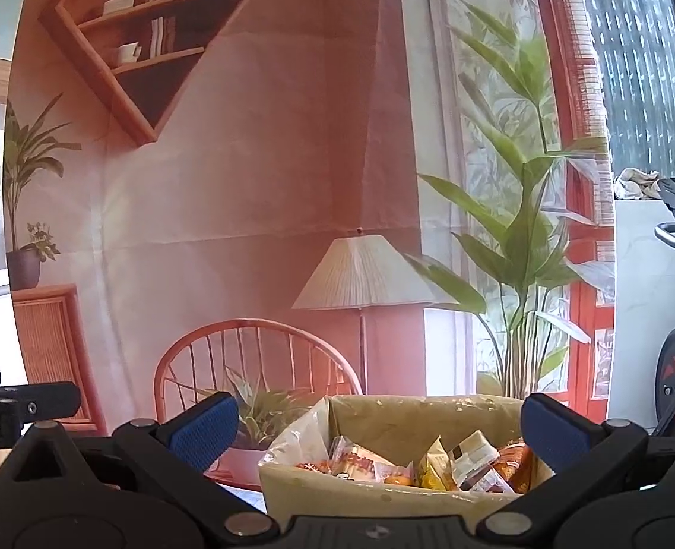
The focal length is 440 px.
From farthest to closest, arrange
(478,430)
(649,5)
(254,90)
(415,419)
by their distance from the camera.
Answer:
(649,5)
(254,90)
(415,419)
(478,430)

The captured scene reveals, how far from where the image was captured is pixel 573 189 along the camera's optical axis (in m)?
0.702

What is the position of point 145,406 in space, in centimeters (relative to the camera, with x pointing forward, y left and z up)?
(77.1, 37.3, -24.8)

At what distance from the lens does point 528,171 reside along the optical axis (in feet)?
2.308

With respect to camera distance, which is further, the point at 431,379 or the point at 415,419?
the point at 431,379

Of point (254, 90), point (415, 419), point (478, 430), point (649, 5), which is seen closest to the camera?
point (478, 430)

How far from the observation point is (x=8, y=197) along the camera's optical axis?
0.726 m

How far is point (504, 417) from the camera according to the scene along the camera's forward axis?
50.3 centimetres

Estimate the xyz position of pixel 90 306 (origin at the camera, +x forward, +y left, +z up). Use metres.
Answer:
(0.746, 0.470, -0.057)

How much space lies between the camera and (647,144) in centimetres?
153.0

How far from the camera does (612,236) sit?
27.86 inches

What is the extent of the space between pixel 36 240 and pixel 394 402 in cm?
73.6

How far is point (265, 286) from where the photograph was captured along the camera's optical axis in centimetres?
73.8

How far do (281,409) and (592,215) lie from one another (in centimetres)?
66.6

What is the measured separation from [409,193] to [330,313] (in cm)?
23.7

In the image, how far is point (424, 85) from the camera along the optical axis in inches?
27.37

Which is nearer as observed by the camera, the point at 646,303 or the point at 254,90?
the point at 254,90

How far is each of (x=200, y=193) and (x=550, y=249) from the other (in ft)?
2.010

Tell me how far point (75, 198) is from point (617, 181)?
1757mm

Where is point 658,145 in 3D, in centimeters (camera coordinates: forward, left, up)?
(150.9, -139.1, 58.6)

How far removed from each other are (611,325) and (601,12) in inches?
65.32

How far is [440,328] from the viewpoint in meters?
0.741

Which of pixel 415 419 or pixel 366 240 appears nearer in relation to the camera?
pixel 415 419
